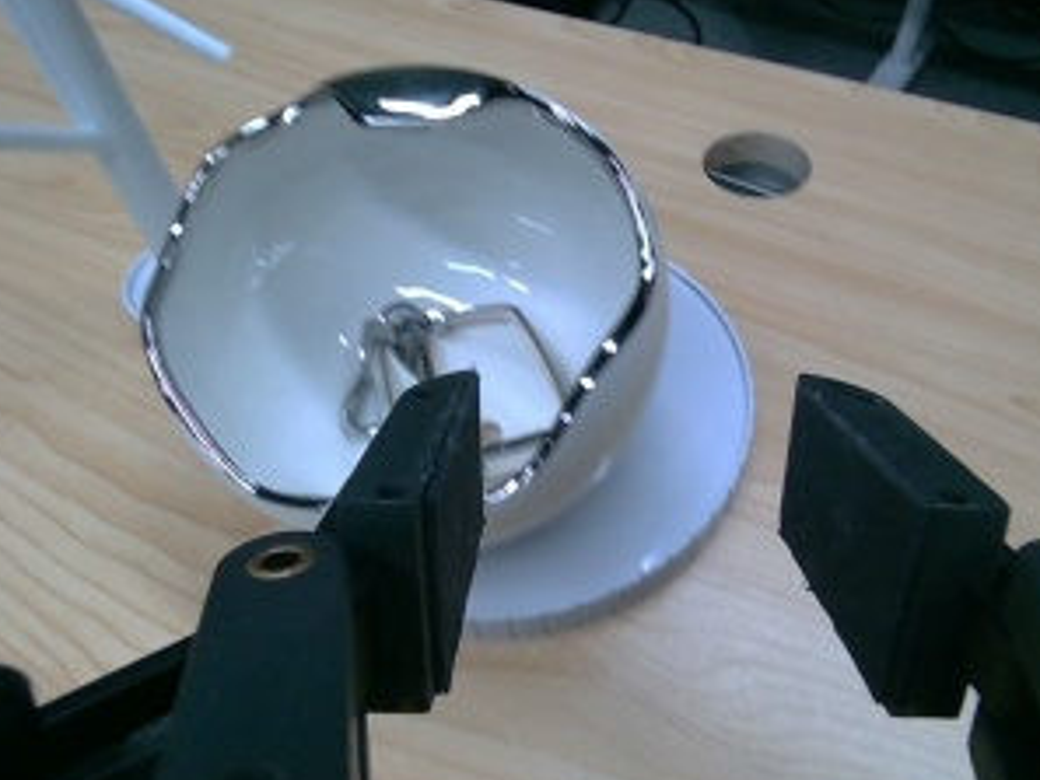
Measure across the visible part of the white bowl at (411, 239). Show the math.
True size ≈ 13.3 cm
Edges: (159, 278), (664, 324)
Size in pixels = sqrt((664 - 159)^2 + (324 - 278)^2) = 507 px
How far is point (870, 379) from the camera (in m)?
0.276
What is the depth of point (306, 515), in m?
0.178
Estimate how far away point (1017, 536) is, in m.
0.236
